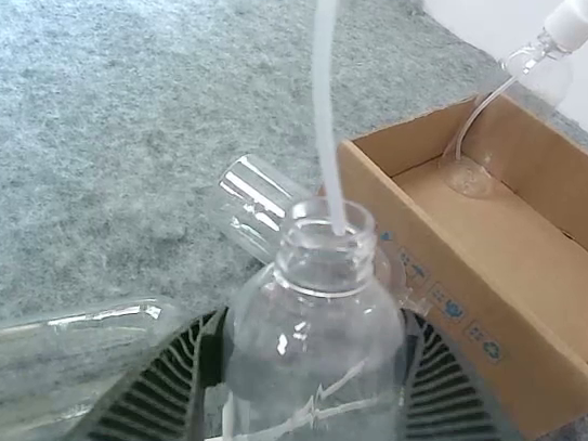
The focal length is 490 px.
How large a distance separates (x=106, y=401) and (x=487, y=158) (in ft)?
0.98

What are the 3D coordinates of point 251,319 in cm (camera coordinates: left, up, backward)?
(1.0, -2.2, -11.0)

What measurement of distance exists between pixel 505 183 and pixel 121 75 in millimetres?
271

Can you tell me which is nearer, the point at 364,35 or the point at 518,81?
the point at 518,81

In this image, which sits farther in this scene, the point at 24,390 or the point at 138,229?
the point at 138,229

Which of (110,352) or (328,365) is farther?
(110,352)

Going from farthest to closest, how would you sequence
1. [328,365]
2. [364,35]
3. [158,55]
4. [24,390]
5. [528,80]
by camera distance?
[364,35] → [158,55] → [528,80] → [24,390] → [328,365]

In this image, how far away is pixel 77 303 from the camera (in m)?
0.21

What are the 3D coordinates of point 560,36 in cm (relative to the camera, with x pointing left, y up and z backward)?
(-13.8, 9.6, -25.2)

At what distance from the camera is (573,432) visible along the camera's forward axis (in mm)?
228

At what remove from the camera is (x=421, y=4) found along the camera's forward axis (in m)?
0.53

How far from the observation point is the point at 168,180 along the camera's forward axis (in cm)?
27.1

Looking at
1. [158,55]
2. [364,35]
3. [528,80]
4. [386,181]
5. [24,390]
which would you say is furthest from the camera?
[364,35]

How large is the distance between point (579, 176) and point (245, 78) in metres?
0.23

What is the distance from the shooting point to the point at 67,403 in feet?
0.60

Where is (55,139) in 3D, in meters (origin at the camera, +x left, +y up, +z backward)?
(0.130, 0.044, -0.271)

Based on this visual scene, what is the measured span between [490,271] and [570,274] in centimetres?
5.5

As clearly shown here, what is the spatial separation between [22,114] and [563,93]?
0.31 meters

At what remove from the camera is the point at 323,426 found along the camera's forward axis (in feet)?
0.36

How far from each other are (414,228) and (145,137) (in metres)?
0.17

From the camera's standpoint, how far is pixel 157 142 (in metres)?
0.29

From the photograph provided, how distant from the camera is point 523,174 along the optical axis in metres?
0.33

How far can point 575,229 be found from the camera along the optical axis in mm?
316
